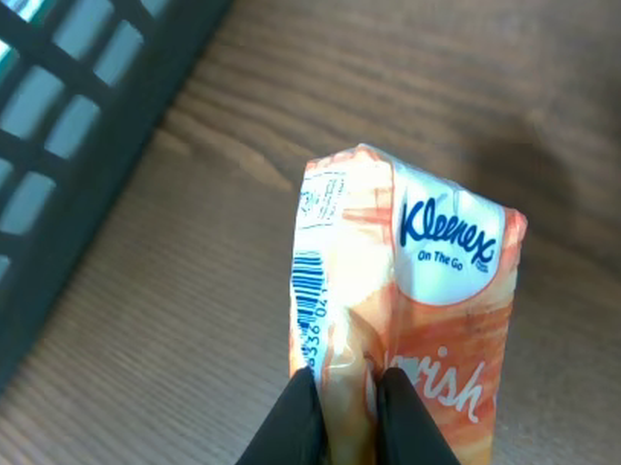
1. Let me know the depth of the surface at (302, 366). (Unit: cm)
It's about 9.2 centimetres away.
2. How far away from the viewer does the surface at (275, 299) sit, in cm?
Maybe 21.8 centimetres.
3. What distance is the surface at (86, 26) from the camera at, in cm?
The camera is 18.8 centimetres from the surface at (86, 26).
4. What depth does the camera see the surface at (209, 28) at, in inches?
It's about 10.2 inches away.
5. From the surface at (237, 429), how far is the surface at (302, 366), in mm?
135 millimetres
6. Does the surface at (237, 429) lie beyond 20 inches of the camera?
No
